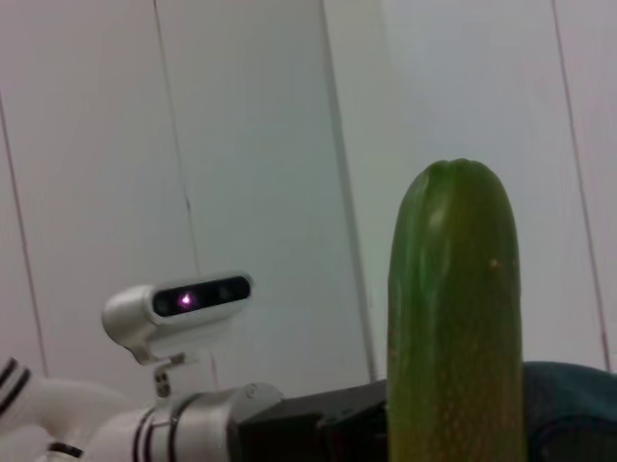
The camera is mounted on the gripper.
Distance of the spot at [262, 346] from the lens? Somewhere near 132.5 centimetres.
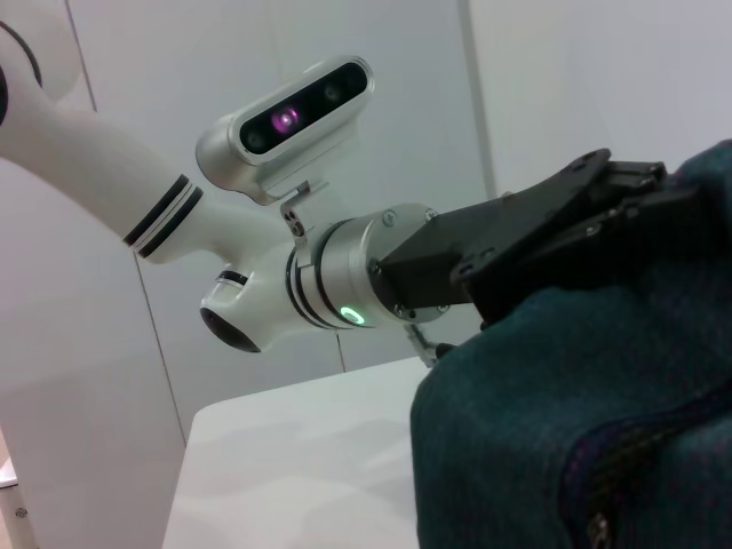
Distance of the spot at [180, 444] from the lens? Somewhere near 146.5 centimetres.
